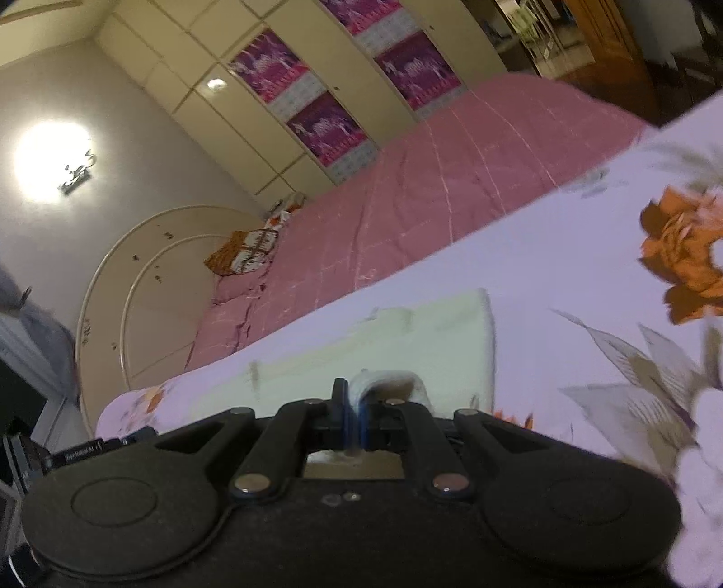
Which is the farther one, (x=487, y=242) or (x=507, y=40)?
(x=507, y=40)

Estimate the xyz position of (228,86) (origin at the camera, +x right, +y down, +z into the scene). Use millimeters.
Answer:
(-912, -1569, 1858)

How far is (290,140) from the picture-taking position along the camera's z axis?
2172 millimetres

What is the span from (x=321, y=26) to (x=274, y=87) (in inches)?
21.41

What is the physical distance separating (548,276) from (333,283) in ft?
2.976

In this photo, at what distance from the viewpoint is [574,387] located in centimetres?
15.3

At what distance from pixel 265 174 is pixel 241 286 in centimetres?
116.8

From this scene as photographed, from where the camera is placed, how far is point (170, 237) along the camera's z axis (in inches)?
64.53

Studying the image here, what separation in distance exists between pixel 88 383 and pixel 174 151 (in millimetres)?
1681

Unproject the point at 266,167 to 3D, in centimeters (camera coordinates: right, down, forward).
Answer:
(-69.3, -107.1, 231.5)

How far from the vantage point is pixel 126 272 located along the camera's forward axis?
1.343m

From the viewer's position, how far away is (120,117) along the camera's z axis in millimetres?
1561

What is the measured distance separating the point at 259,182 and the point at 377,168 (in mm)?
1292

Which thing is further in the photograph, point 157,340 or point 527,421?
point 157,340

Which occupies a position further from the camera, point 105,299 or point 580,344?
point 105,299

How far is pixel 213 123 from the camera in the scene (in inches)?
80.70

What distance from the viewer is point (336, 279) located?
1093 millimetres

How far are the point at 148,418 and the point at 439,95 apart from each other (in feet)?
7.732

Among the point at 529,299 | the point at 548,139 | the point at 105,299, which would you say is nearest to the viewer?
the point at 529,299

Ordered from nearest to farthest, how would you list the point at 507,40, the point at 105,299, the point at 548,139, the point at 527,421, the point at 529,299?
the point at 527,421 < the point at 529,299 < the point at 548,139 < the point at 105,299 < the point at 507,40

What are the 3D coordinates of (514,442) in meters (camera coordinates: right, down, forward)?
(0.039, 0.033, 0.073)

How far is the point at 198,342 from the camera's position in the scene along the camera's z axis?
143.6 cm

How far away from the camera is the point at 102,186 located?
54.32 inches
